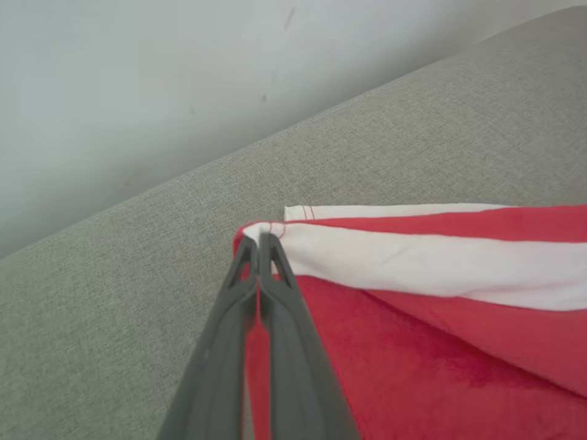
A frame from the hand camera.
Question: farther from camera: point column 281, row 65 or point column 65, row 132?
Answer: Point column 281, row 65

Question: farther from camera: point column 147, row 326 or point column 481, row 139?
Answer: Point column 481, row 139

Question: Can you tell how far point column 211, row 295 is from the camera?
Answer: 15.6 centimeters

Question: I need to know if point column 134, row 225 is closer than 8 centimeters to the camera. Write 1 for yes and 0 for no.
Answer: 0

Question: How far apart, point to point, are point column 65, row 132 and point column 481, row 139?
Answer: 32.3 centimeters

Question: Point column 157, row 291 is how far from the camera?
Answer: 15.6 centimeters

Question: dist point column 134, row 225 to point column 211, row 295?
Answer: 7.0 centimeters

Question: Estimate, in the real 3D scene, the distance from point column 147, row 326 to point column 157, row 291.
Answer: 1.8 centimeters

